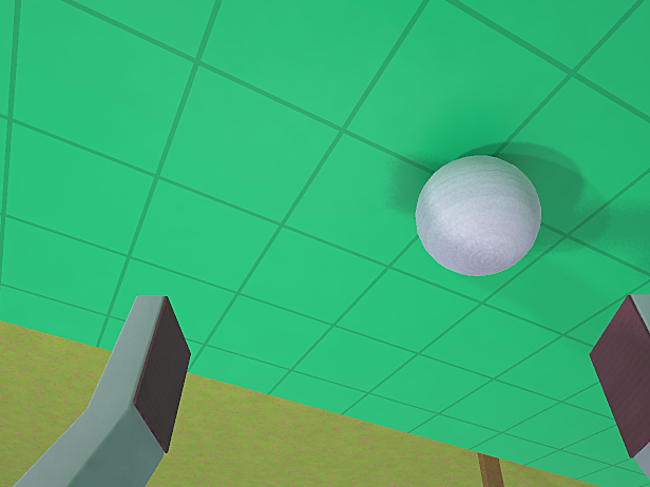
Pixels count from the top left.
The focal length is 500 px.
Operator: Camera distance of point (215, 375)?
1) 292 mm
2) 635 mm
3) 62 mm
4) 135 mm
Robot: 1) 292 mm
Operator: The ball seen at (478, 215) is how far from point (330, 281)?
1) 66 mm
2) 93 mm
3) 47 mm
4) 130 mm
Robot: 2) 93 mm
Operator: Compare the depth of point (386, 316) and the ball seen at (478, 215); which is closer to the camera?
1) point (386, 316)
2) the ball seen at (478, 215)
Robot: 2) the ball seen at (478, 215)
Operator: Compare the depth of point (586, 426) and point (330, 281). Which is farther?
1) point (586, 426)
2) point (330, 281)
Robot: 1) point (586, 426)
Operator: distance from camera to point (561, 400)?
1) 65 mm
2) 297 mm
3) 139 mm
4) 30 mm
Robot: 2) 297 mm
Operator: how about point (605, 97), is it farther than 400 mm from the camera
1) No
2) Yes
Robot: 1) No
